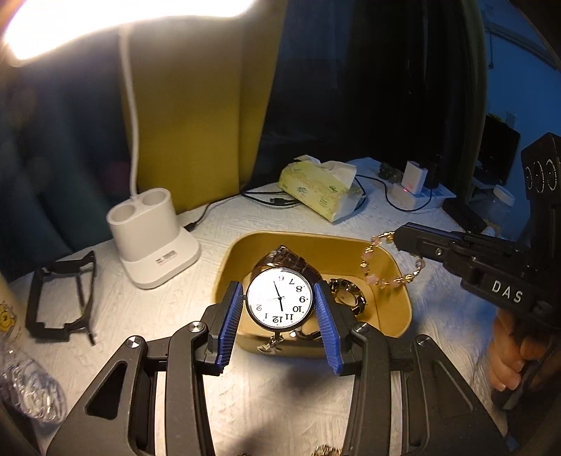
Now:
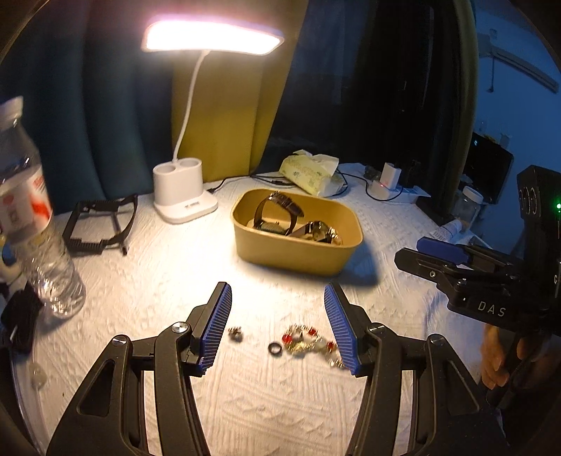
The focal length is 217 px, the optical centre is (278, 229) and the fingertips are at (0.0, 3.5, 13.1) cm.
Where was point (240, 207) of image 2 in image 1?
[229, 270]
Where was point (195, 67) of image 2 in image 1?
[123, 59]
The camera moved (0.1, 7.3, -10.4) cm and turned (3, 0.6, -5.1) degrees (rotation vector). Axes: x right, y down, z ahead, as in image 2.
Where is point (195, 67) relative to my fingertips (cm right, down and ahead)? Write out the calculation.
Same point in image 1: (123, 59)
Lens distortion: too large to triangulate
Estimated depth ≈ 19.7 cm
Right of the camera ≈ -10.2 cm
Down from the camera ≈ -19.9 cm
Offset = (right, down, depth) − fingertips = (-10.2, -19.9, 19.7) − (0.0, 3.5, 13.1) = (-10.2, -23.4, 6.6) cm
If I closed now, would that point be between the fingertips? no
